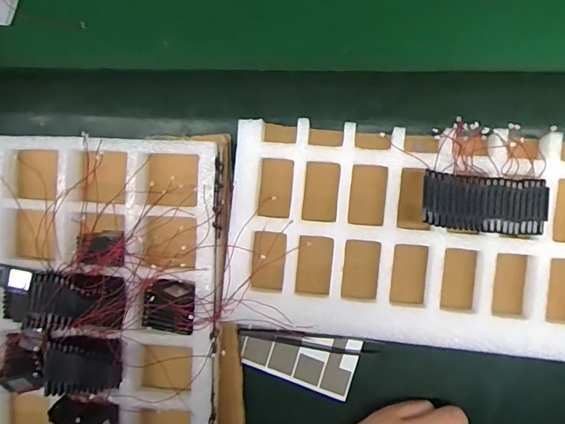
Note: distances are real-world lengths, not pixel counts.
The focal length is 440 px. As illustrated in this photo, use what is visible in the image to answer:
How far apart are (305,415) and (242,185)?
7.41 inches

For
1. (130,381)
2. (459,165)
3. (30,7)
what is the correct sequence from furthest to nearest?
(30,7) > (130,381) > (459,165)

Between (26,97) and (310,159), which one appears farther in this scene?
(26,97)

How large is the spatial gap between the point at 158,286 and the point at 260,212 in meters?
0.098

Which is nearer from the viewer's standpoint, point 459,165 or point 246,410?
point 459,165

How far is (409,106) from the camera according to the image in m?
0.344

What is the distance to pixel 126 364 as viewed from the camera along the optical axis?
33.7 cm

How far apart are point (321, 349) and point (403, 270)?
89 millimetres

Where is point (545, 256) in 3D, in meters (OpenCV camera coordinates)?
(0.181, 0.031, 0.306)

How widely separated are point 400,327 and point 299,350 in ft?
0.268

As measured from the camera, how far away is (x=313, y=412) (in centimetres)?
35.0

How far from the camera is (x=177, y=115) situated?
1.190 ft

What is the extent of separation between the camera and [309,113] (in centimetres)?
35.8

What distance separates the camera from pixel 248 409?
35.8cm

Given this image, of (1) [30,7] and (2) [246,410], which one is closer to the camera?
(2) [246,410]

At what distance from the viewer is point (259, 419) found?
0.358m

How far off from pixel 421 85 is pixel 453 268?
14.0 cm

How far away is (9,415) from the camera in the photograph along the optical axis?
37.5 centimetres

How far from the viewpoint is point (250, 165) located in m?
0.333

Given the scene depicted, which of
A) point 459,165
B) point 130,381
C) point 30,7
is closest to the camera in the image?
point 459,165

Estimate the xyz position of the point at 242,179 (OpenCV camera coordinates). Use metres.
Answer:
(-0.030, -0.024, 0.333)

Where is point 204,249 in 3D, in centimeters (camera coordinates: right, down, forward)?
(-5.9, 2.8, 33.4)

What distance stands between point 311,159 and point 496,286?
0.548 ft
